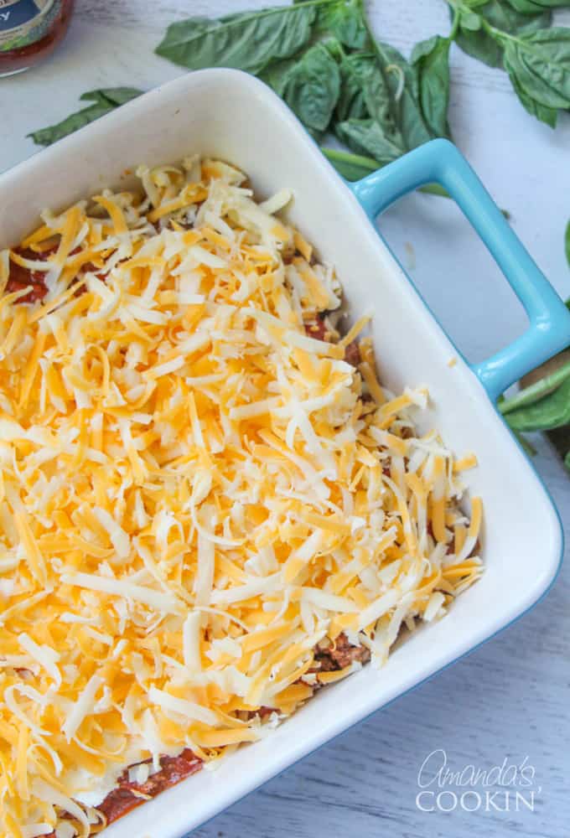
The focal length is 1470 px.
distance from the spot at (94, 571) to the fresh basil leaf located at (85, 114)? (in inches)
My estimate is 9.1 inches.

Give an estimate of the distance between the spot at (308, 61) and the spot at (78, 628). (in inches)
11.9 inches or so.

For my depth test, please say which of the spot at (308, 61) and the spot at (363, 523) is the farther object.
The spot at (308, 61) is further.

